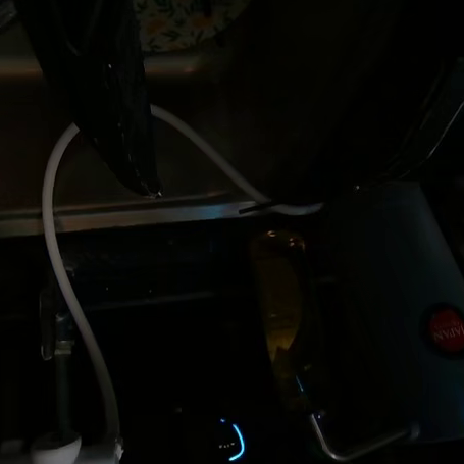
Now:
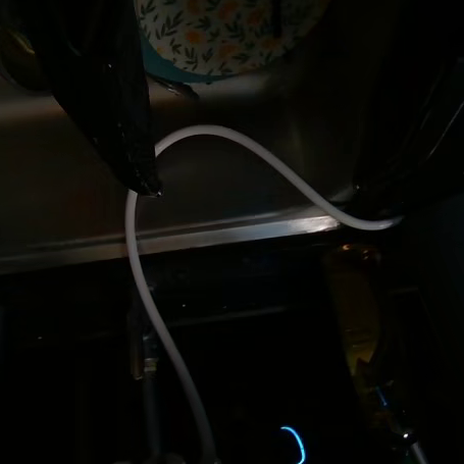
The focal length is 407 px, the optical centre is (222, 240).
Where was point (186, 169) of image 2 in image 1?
hidden
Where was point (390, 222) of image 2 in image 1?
[310, 209]
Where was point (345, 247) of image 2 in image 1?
[270, 233]
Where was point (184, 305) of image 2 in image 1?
[106, 288]
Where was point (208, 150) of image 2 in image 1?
hidden
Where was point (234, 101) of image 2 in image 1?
[164, 80]
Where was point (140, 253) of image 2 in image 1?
[57, 231]
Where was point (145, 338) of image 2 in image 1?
[59, 319]
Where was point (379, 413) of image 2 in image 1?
[295, 396]
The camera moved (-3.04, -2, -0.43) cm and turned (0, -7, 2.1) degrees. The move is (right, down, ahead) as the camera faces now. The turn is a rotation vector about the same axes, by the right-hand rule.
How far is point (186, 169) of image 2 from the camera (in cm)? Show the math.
Match in image 1: hidden, so can't triangulate
Estimated depth ≈ 48.0 cm
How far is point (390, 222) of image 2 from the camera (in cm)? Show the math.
Match in image 1: (310, 209)
Lens distortion: small
Without the rotation = (310, 209) rotated by (0, 7, -2.1) degrees = (362, 204)
Disparity in x = 362 - 390 = -28 px
Pixels from centre = 362 - 222 = 140 px
Depth = (focal length × move right - pixels from centre × move ahead) / disparity = (407 × (-3.04) - 140 × (-0.43)) / (-28) = (-1237.28 - (-60.2)) / (-28) = -1177.08 / (-28) = 42.0 cm
